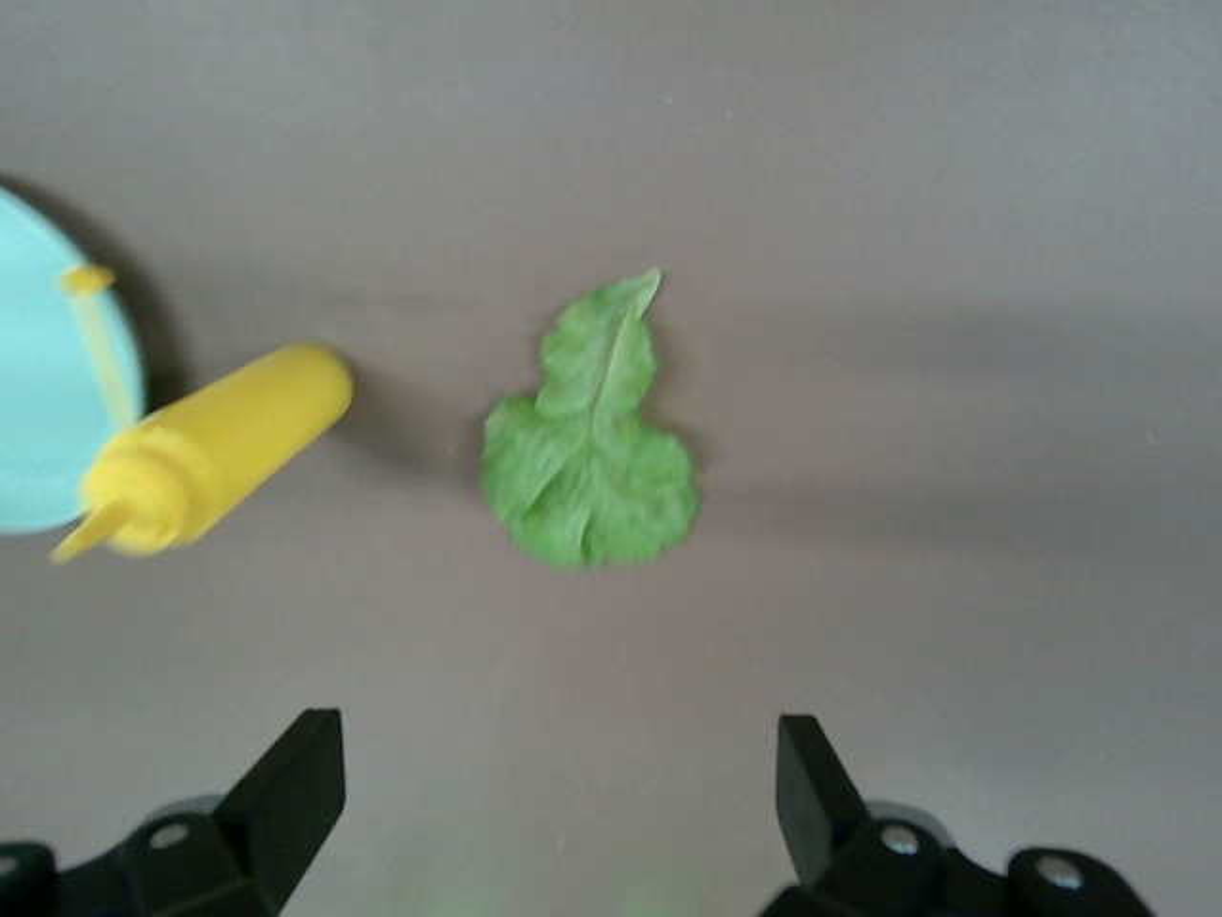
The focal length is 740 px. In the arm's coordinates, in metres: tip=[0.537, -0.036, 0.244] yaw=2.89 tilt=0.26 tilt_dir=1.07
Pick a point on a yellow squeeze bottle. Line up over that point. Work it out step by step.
Yellow squeeze bottle: pixel (172, 472)
Where the gripper would land: (617, 416)
Offset right in the image ≈ -0.154 m
Offset up in the image ≈ 0.018 m, ignoring height (the point only appears below the landing spot because of the viewpoint)
Image right, in the arm's axes = (cos(yaw), sin(yaw)) = (cos(2.89), sin(2.89)) = (-0.969, 0.249)
Image up, in the arm's axes = (-sin(yaw), cos(yaw)) = (-0.249, -0.969)
Move = offset right · image right + offset up · image up = -0.154 · (-0.969, 0.249) + 0.018 · (-0.249, -0.969) = (0.145, -0.056) m
New position = tip + move = (0.537, -0.036) + (0.145, -0.056) = (0.682, -0.092) m
Distance to move = √(0.145² + (-0.056)²) = 0.155 m
Already lined up (within 0.02 m)? 0.155 ≥ 0.02, so no
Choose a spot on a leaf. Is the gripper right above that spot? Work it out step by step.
Leaf: pixel (592, 488)
Where the gripper would land: (617, 416)
Offset right in the image ≈ -0.015 m
Offset up in the image ≈ -0.044 m
Image right, in the arm's axes = (cos(yaw), sin(yaw)) = (cos(2.89), sin(2.89)) = (-0.969, 0.249)
Image up, in the arm's axes = (-sin(yaw), cos(yaw)) = (-0.249, -0.969)
Move = offset right · image right + offset up · image up = -0.015 · (-0.969, 0.249) + (-0.044) · (-0.249, -0.969) = (0.025, 0.039) m
New position = tip + move = (0.537, -0.036) + (0.025, 0.039) = (0.562, 0.003) m
Distance to move = √(0.025² + 0.039²) = 0.046 m
Lined up (within 0.02 m)? 0.046 ≥ 0.02, so no
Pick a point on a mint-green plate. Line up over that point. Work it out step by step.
Mint-green plate: pixel (58, 425)
Where the gripper would land: (617, 416)
Offset right in the image ≈ -0.317 m
Offset up in the image ≈ -0.010 m
Image right, in the arm's axes = (cos(yaw), sin(yaw)) = (cos(2.89), sin(2.89)) = (-0.969, 0.249)
Image up, in the arm's axes = (-sin(yaw), cos(yaw)) = (-0.249, -0.969)
Move = offset right · image right + offset up · image up = -0.317 · (-0.969, 0.249) + (-0.010) · (-0.249, -0.969) = (0.310, -0.069) m
New position = tip + move = (0.537, -0.036) + (0.310, -0.069) = (0.847, -0.105) m
Distance to move = √(0.310² + (-0.069)²) = 0.318 m
Already lined up (within 0.02 m)? 0.318 ≥ 0.02, so no
